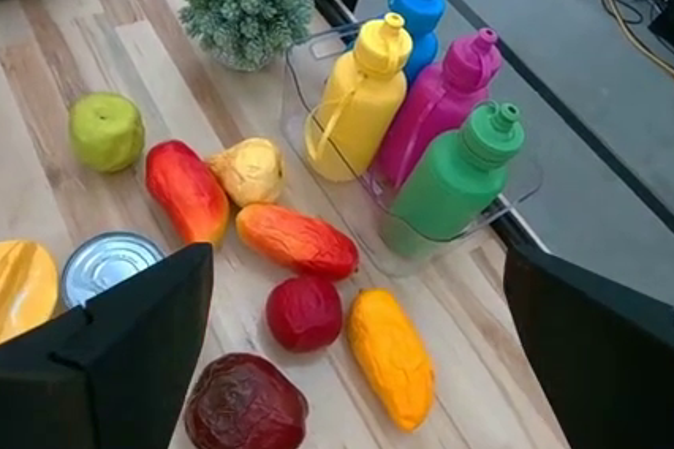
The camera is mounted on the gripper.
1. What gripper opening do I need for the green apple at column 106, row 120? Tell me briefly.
The green apple at column 106, row 120 measures 6.4 centimetres across.
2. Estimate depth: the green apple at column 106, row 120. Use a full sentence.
Judging by eye, the green apple at column 106, row 120 is 47.5 centimetres from the camera.
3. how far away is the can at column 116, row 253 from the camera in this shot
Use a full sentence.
Judging by eye, the can at column 116, row 253 is 43.9 centimetres from the camera.
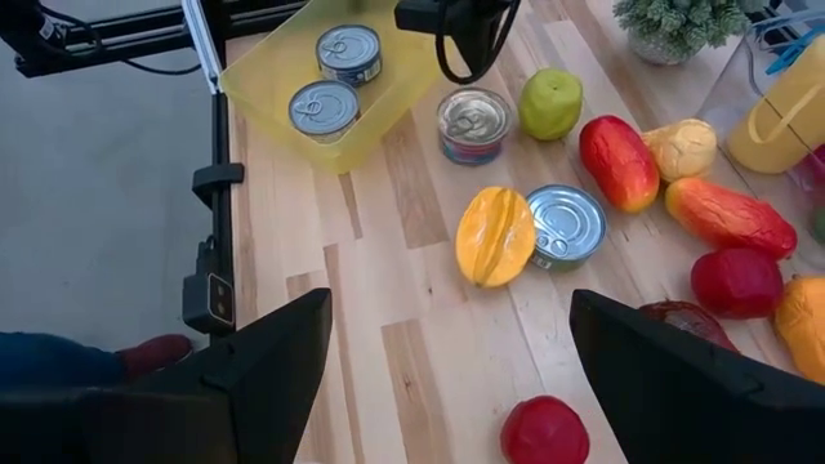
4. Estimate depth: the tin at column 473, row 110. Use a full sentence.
Judging by eye, the tin at column 473, row 110 is 46.4 centimetres from the camera.
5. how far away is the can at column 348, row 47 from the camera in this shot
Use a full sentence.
Judging by eye, the can at column 348, row 47 is 54.2 centimetres from the camera.
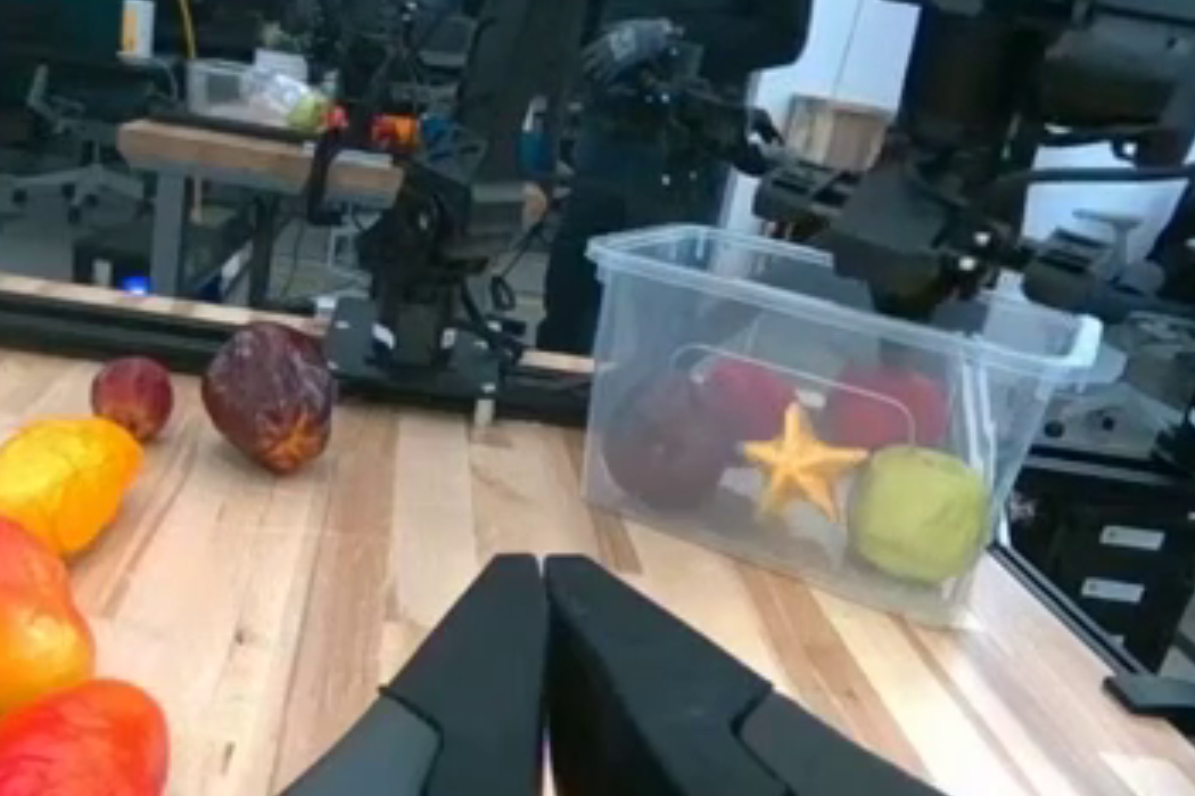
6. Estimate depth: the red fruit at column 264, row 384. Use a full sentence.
Judging by eye, the red fruit at column 264, row 384 is 61.3 centimetres from the camera.
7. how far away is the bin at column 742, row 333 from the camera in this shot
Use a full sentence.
Judging by eye, the bin at column 742, row 333 is 56.6 centimetres from the camera.
